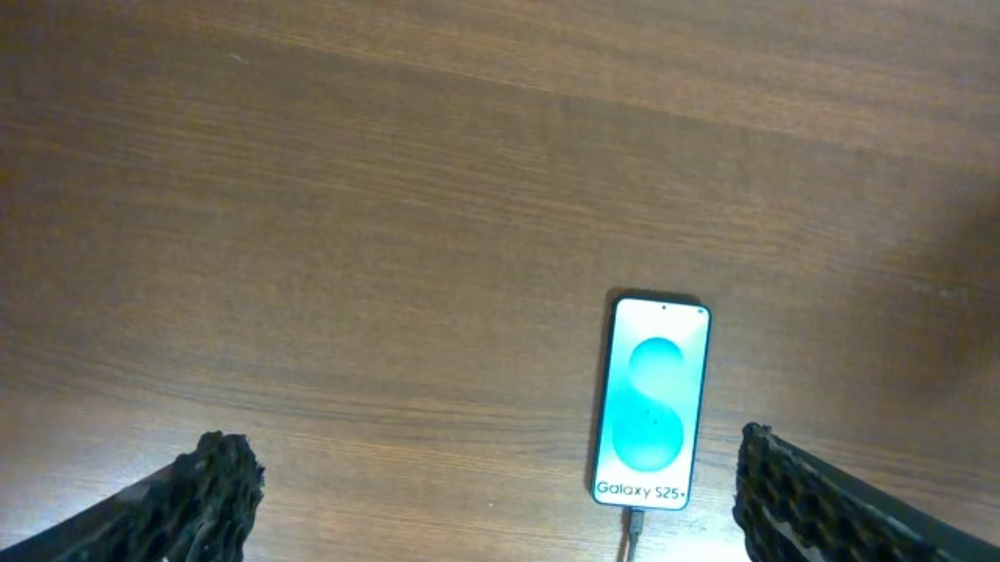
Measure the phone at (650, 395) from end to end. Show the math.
Real size ≈ 15.7 cm
Edges: (638, 506), (662, 299)
Size in pixels = √((662 - 638)² + (506 - 299)²) = 208 px
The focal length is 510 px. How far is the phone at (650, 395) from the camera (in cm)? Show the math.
Depth = focal length × real size / size in pixels = 510 × 15.7 / 208 = 38.5 cm
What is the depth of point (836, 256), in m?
0.402
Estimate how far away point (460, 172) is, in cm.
37.8
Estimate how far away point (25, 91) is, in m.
0.355
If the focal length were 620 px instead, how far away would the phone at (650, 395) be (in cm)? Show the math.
Depth = focal length × real size / size in pixels = 620 × 15.7 / 208 = 46.8 cm
